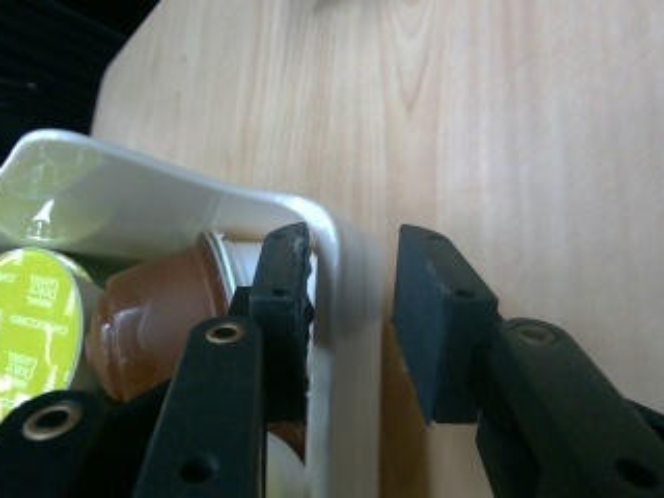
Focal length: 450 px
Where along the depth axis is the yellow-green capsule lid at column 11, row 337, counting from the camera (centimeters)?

12.4 centimeters

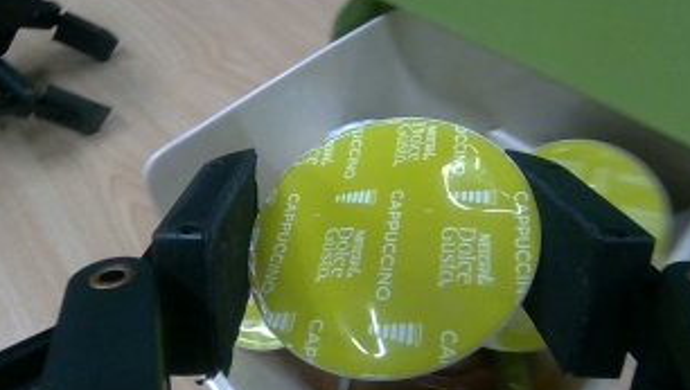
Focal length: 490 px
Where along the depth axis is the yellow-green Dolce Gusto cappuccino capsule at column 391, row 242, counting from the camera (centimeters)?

8.1 centimeters

